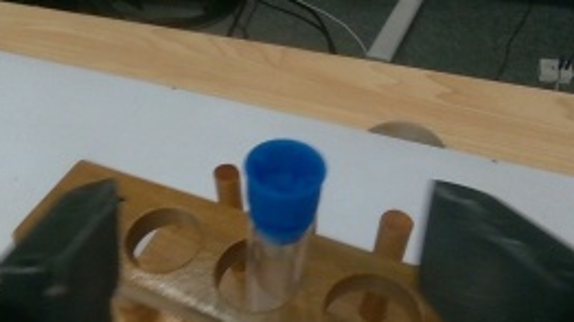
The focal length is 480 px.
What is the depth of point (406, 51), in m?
1.365
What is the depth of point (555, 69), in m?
1.234
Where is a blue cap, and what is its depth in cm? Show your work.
Position in the image: (285, 167)
Endpoints: (285, 141), (285, 242)
Span in the image = 242 - 141 = 101 px
True span ~ 2.1 cm
Depth = focal length * true span / span in the image = 480 * 2.1 / 101 = 10.0 cm
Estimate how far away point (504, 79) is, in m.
1.235
